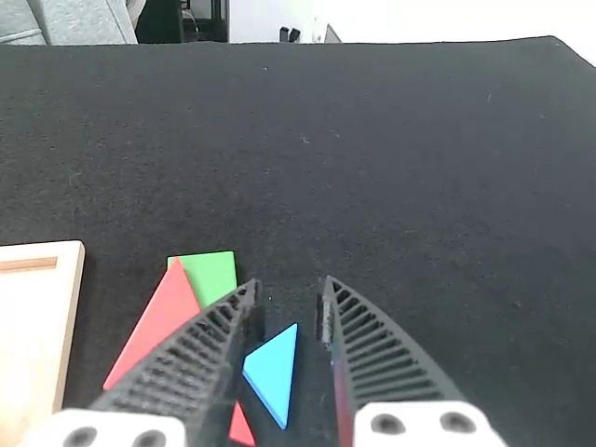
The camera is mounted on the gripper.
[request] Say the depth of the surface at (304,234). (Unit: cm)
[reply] Roughly 24.4 centimeters.
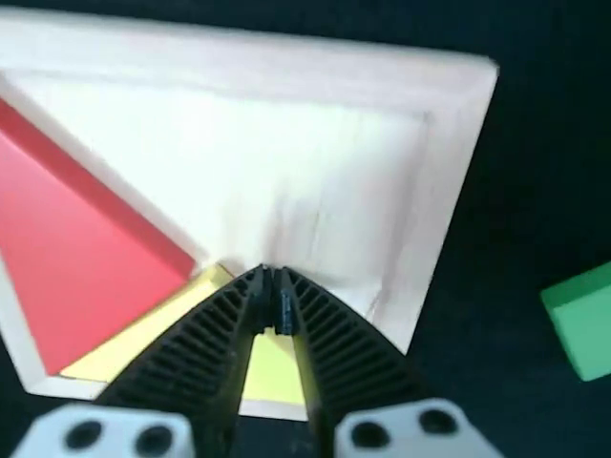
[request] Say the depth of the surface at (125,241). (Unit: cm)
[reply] Roughly 11.9 centimeters.
